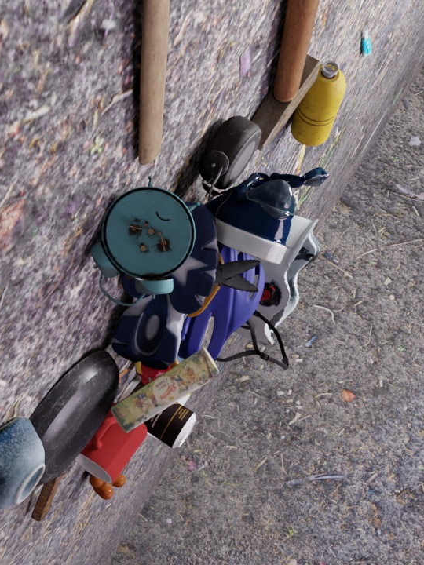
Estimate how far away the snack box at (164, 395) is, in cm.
98.7
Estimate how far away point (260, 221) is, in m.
0.865
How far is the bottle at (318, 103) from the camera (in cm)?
118.9
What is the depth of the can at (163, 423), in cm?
125.3
